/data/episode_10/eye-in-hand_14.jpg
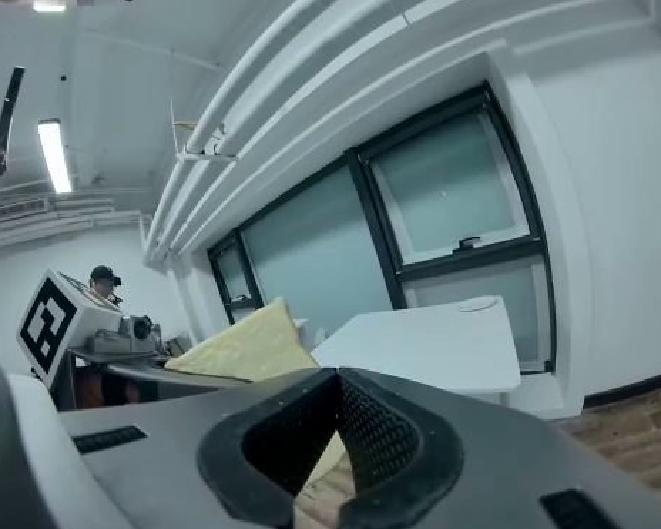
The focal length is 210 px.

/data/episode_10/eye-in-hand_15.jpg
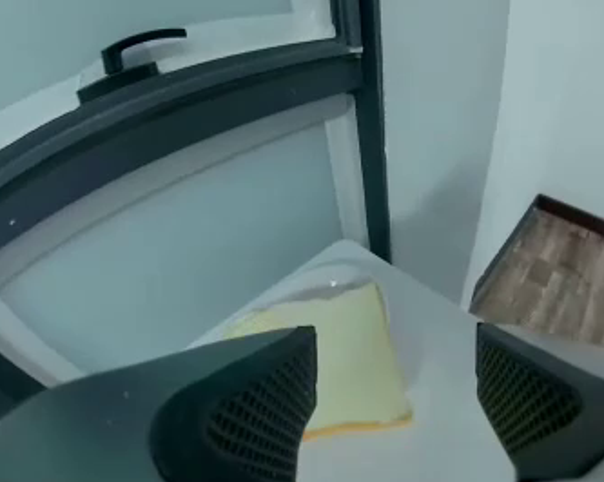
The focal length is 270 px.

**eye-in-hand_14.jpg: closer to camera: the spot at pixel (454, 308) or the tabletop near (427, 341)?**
tabletop near (427, 341)

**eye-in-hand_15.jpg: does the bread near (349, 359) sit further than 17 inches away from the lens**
No

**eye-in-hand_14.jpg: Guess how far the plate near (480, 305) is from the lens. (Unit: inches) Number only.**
31.1

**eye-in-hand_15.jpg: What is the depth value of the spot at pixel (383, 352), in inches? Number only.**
8.3

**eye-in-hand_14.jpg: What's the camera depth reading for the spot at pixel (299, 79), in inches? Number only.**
33.2

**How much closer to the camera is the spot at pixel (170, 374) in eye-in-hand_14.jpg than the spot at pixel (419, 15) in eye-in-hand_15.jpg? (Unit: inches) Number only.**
8.5

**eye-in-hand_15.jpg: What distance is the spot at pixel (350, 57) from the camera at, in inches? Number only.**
17.8

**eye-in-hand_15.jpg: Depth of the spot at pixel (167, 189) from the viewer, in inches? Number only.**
19.2

